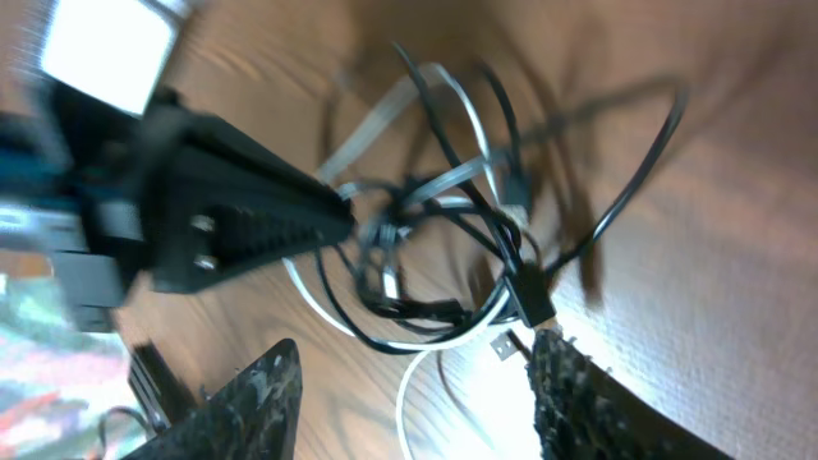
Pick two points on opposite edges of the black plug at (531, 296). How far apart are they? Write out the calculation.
True size ≈ 2.5 cm
Edge pixels: (517, 268), (544, 321)
Size in the image = √((544 − 517)² + (321 − 268)²) = 59 px
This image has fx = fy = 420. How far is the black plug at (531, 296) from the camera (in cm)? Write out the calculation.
Depth = focal length × true size / size in the image = 420 × 2.5 / 59 = 17.8 cm
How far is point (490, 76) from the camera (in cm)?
23.4
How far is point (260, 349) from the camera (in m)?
0.393
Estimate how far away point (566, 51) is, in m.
0.207
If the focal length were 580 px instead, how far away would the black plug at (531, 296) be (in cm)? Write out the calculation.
Depth = focal length × true size / size in the image = 580 × 2.5 / 59 = 24.6 cm
